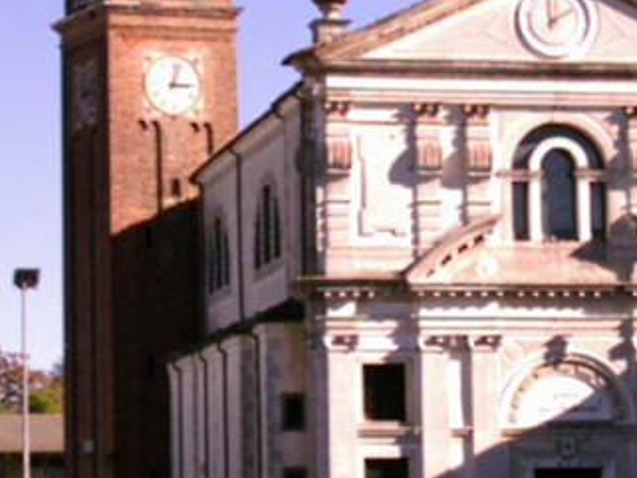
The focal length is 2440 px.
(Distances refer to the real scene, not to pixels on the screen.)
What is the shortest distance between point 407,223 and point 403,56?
404 centimetres

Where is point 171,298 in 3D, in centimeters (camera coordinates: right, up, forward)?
(-430, -175, 7158)

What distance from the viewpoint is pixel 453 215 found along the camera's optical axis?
2337 inches

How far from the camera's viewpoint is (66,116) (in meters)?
74.4

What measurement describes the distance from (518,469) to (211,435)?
9.66 meters

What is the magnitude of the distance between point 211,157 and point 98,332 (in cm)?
622

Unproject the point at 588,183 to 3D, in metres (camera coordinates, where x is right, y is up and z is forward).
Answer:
(6.67, 1.37, 59.99)

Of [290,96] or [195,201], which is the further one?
[195,201]

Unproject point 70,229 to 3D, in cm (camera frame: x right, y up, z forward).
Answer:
(-745, 30, 7360)

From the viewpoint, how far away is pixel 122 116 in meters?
70.5

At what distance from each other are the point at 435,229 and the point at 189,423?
1144 cm

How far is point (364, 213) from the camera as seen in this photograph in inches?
2326

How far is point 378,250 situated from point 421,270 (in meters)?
1.35

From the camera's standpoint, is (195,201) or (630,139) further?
(195,201)

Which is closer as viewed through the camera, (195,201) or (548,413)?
(548,413)

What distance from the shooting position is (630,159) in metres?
60.0

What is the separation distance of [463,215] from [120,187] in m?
14.7

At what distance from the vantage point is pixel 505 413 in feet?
193

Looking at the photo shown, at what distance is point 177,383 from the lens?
6873cm

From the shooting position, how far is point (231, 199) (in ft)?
224

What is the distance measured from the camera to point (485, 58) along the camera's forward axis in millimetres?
59283
